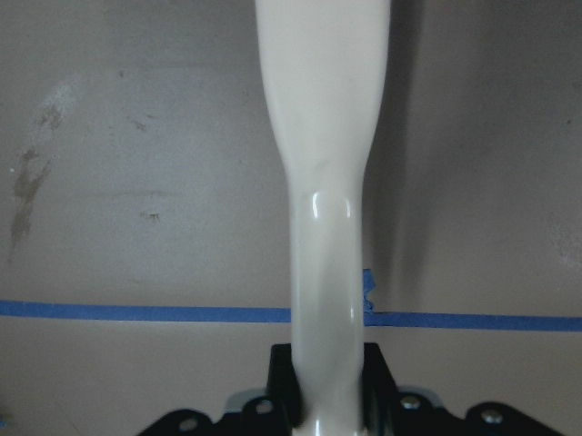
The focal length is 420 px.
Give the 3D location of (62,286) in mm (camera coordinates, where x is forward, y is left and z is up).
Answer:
(232, 127, -38)

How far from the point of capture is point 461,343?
0.243 meters

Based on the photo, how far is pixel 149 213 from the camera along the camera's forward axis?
21.4 cm

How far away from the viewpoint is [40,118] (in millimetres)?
196

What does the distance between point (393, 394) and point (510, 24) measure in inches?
6.20

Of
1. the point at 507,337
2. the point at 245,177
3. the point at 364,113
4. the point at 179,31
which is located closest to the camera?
the point at 364,113

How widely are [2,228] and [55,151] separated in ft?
0.181

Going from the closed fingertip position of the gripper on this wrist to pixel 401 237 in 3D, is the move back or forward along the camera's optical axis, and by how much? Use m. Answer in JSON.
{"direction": "forward", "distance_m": 0.057}

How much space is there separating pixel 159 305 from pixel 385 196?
13.6 cm

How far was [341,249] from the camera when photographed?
0.138m

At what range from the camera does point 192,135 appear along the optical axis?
19.8cm

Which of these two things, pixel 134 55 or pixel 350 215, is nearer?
pixel 350 215

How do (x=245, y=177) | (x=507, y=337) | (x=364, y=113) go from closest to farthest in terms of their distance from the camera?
(x=364, y=113) < (x=245, y=177) < (x=507, y=337)

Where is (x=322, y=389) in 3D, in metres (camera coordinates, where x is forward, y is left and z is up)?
(0.137, -0.010, -0.056)

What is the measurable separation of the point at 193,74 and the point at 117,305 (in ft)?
0.440

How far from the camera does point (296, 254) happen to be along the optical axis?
142mm

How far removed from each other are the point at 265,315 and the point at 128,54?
14.8 centimetres

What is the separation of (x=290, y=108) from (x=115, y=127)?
0.103 m

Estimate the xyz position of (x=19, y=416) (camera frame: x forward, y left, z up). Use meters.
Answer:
(0.271, 0.177, -0.129)

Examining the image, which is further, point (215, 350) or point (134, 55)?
point (215, 350)

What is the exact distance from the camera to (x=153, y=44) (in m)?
0.183

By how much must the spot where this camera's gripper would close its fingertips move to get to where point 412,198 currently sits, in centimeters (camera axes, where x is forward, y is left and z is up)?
(4.9, -4.7, 6.7)

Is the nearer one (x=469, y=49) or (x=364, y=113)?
(x=364, y=113)

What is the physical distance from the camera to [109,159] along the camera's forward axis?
20.3cm

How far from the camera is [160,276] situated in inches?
8.98

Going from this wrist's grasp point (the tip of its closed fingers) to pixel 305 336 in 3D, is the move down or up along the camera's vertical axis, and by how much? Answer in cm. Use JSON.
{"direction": "up", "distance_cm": 1.9}

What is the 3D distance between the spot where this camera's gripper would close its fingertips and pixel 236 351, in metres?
0.100
